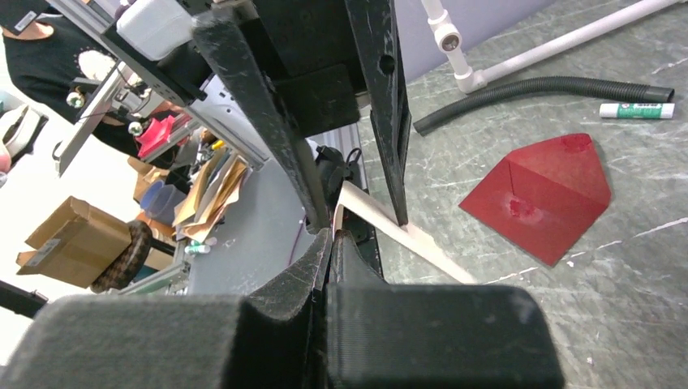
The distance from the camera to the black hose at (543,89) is 58.5 cm.
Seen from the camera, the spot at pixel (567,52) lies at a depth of 61.9 cm.
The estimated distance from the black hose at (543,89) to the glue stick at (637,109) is 13.8 cm.
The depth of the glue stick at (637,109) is 48.4 cm.
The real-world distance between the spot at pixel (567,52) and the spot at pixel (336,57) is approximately 62.1 cm.
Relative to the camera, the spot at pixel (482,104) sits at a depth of 64.9 cm.
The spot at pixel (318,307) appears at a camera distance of 4.0 cm.
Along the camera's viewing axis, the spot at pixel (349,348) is 3.1 cm out.
